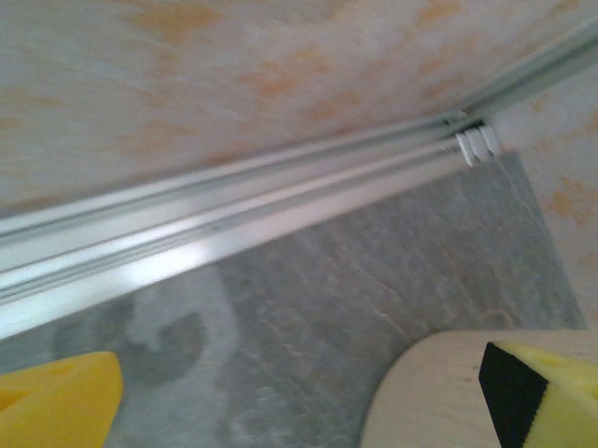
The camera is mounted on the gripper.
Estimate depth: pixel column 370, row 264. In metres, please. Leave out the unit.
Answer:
0.319
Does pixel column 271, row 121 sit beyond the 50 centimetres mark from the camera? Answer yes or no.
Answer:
No
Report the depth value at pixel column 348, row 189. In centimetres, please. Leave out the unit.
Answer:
32.8
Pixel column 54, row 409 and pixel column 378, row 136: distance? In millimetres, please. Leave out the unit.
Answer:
359
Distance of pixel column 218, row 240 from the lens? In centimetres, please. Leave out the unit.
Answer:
26.9
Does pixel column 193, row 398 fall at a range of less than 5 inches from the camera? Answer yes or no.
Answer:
No
